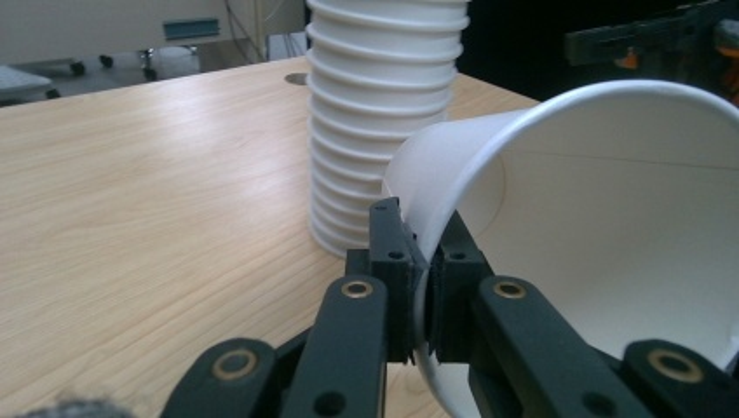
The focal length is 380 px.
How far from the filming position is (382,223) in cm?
9.6

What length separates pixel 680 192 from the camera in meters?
0.120

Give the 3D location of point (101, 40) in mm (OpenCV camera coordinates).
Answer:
(-910, -573, 1273)

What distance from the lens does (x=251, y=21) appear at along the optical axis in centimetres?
158.9

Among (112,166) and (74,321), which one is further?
(112,166)

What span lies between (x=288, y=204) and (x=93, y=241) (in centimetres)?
13.5

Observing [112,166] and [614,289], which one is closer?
[614,289]

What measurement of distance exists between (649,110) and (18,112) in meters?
0.516

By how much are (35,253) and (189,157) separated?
0.460ft

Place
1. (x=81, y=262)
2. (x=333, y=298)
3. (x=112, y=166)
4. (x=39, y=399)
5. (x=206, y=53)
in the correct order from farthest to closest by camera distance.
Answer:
(x=206, y=53)
(x=112, y=166)
(x=81, y=262)
(x=39, y=399)
(x=333, y=298)

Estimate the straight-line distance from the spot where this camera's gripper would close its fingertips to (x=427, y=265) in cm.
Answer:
3.0

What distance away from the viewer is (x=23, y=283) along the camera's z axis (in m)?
0.222

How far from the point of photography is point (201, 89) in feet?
1.543

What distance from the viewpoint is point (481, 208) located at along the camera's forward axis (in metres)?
0.206

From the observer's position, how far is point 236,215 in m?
0.292

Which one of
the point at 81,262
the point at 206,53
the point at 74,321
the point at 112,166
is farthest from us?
the point at 206,53

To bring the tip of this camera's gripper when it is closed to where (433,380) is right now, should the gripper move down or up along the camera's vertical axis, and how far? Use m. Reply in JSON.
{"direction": "down", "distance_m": 0.032}

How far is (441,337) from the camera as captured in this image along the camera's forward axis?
81 mm

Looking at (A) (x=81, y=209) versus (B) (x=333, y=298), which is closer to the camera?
(B) (x=333, y=298)

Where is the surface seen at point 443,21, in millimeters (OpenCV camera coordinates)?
(36, -93, 186)

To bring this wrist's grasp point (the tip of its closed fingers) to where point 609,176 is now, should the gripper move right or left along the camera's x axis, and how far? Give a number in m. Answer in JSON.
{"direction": "right", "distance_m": 0.085}

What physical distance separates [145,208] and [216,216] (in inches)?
2.14

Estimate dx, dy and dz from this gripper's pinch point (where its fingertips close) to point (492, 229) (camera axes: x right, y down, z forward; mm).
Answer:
(57, 3, 91)

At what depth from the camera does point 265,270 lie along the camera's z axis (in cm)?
25.1

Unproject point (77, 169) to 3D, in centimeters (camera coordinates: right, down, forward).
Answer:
(-24.6, -3.3, 31.5)

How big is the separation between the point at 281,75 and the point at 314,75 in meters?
0.363

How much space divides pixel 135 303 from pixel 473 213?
0.662 ft
